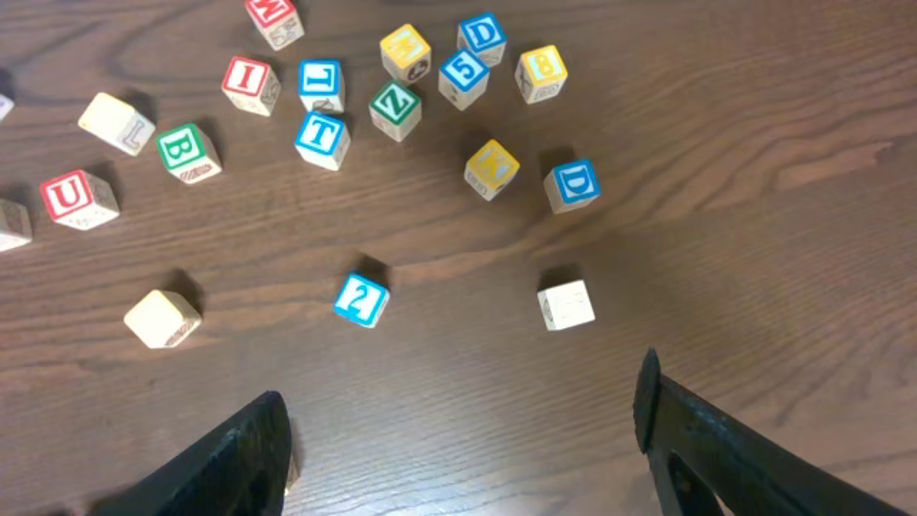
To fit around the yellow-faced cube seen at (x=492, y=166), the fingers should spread 37 millimeters.
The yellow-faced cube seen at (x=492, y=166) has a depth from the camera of 351 millimeters.
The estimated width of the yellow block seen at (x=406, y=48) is 29 millimeters.
